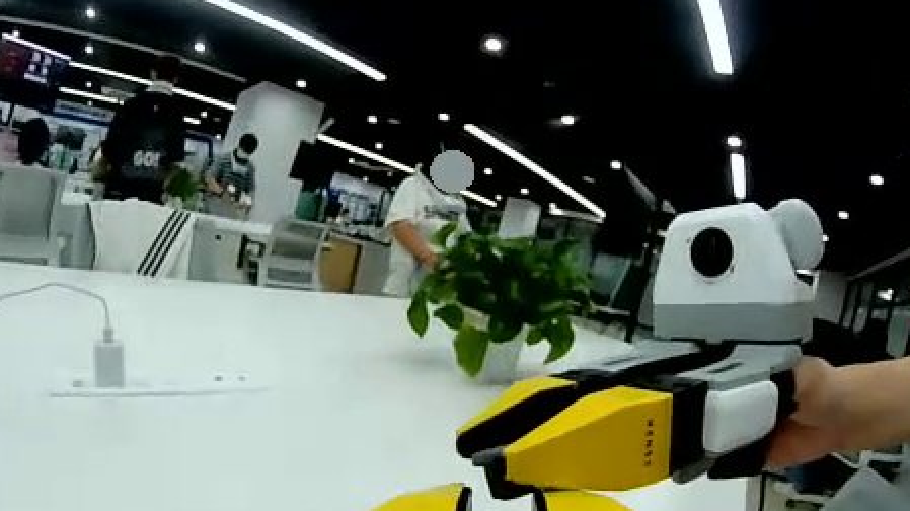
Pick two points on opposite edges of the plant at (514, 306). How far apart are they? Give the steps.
Actual size ≈ 28.3 cm
Opposite edges: (416, 292), (571, 314)
Size in the image = √((571 - 416)² + (314 - 292)²) = 157 px
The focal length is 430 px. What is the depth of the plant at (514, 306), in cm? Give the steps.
Distance = focal length × actual size / size in the image = 430 × 28.3 / 157 = 77.5 cm
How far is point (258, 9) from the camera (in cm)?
282.6
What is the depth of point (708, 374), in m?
0.132
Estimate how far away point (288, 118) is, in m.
4.728
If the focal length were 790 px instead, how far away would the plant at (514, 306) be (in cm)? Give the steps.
Distance = focal length × actual size / size in the image = 790 × 28.3 / 157 = 142.4 cm
